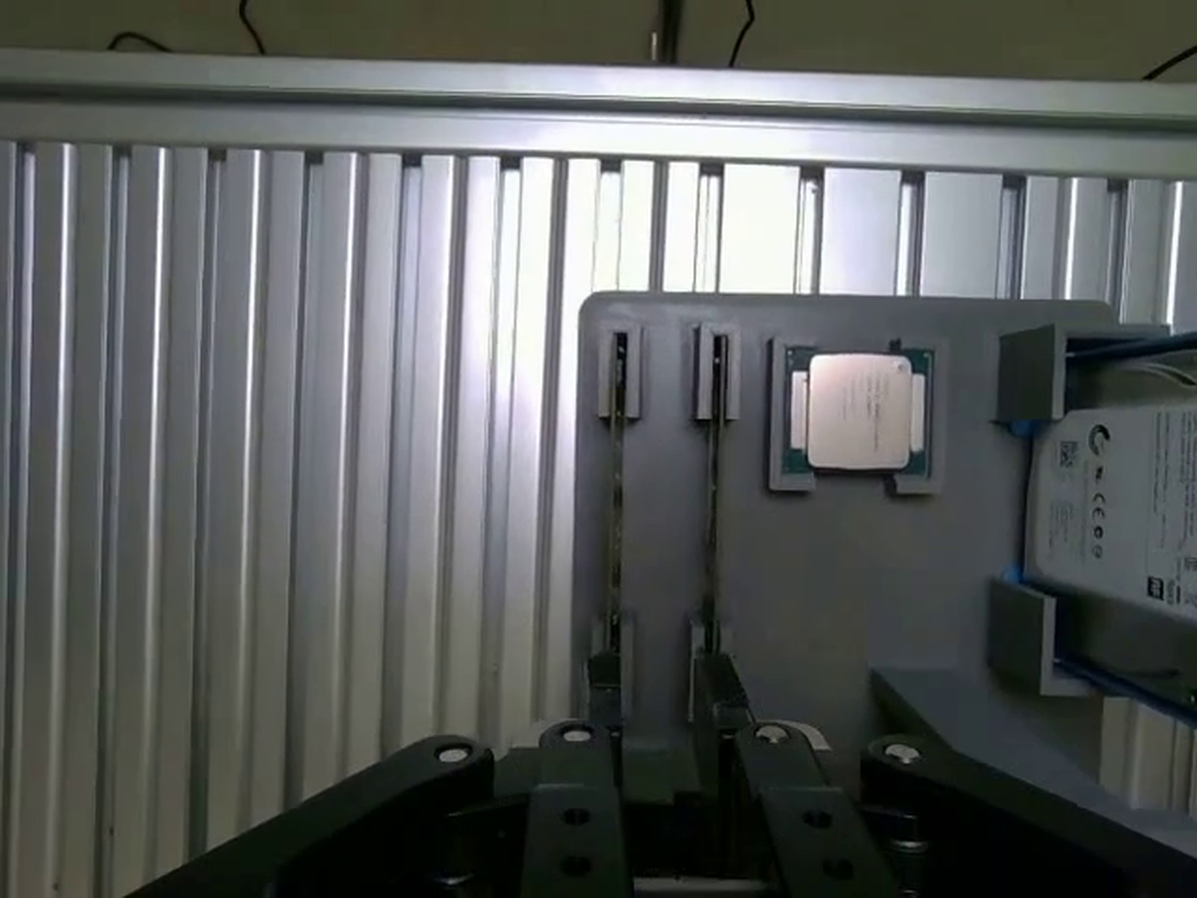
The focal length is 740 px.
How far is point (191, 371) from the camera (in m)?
0.300
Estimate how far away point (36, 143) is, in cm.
30.1
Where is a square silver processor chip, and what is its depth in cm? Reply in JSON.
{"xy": [863, 393], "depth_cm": 26.9}
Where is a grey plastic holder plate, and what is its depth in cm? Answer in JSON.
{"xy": [850, 579], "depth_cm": 28.4}
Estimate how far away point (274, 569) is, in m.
0.299
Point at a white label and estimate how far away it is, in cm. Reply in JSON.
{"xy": [1111, 524], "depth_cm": 22.8}
